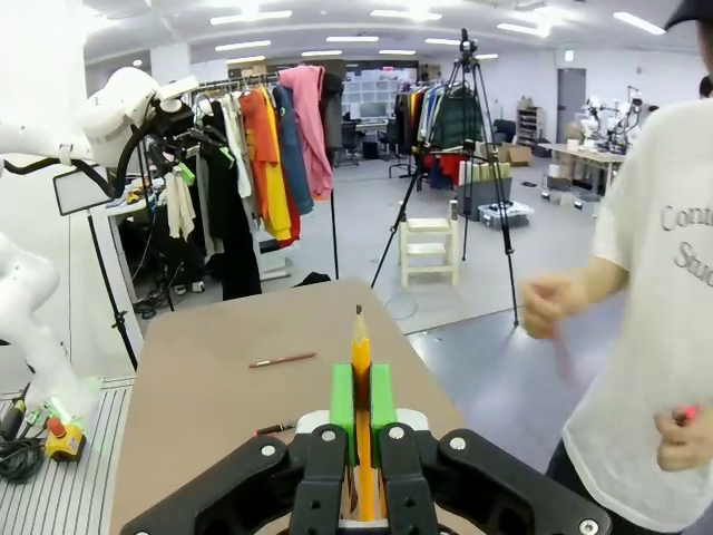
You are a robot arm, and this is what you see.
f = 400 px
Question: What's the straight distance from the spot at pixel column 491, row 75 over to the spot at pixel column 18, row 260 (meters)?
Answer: about 6.90 m

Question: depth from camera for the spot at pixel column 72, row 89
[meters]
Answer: about 1.39 m

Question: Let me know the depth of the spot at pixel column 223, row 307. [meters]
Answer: about 1.03 m

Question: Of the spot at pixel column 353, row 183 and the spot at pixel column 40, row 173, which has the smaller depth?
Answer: the spot at pixel column 40, row 173

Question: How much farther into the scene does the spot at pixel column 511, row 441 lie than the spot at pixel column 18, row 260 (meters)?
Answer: about 0.95 m

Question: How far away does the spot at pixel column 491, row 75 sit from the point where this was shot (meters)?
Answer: about 5.90 m

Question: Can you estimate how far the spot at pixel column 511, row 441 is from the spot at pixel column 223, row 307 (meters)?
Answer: about 1.38 m

